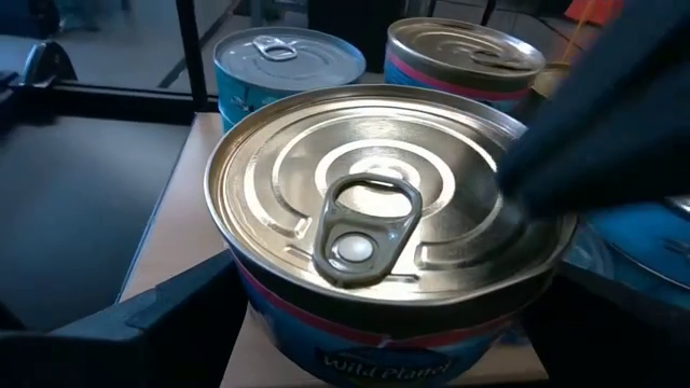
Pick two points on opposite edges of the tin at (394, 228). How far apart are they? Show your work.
Physical size ≈ 8.9 cm
Endpoints: (320, 91), (469, 367)
Size in the image = √((469 − 320)² + (367 − 91)²) = 314 px
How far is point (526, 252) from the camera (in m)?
0.07
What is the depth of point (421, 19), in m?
0.22
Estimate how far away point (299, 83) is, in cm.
18.4
